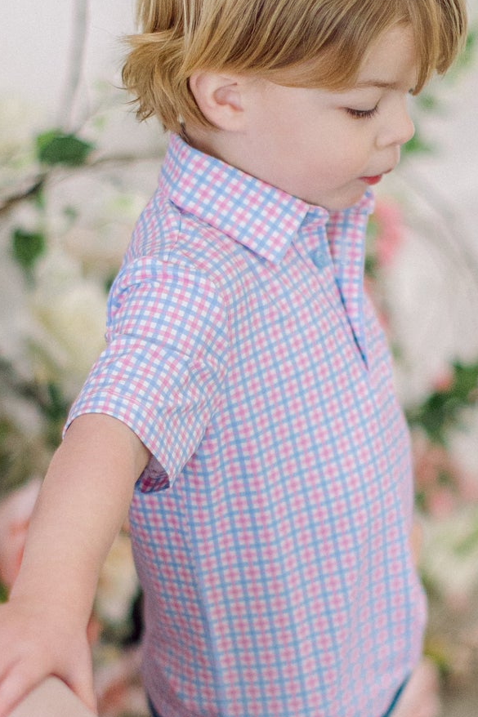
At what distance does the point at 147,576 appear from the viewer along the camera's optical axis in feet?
3.88

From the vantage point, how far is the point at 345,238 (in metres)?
1.18

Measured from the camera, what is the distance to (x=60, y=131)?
5.30 feet

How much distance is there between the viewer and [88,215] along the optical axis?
167cm

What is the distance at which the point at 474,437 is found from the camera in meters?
2.42

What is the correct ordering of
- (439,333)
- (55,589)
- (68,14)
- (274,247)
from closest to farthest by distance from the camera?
(55,589), (274,247), (68,14), (439,333)

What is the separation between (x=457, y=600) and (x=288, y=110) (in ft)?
3.62

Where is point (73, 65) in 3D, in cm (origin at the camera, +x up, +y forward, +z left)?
(32, 175, 18)

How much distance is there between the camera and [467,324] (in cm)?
237

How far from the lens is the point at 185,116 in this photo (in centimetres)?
110

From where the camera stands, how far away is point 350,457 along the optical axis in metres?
1.12

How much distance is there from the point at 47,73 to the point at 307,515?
80 centimetres

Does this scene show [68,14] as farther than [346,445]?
Yes

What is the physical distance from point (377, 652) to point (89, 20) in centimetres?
86

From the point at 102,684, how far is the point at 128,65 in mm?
778

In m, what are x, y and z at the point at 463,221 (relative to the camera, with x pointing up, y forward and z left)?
(0.20, 2.37, -0.33)

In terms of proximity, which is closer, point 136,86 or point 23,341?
point 136,86

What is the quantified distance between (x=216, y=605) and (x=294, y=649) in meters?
0.07

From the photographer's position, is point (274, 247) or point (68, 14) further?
point (68, 14)

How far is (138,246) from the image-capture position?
1.10 meters

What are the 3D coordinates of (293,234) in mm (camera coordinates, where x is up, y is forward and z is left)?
(83, 1076, -37)

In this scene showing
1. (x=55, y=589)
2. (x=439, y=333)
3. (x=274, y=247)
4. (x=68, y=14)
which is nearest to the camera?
(x=55, y=589)

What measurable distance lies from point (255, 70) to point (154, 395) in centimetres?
23
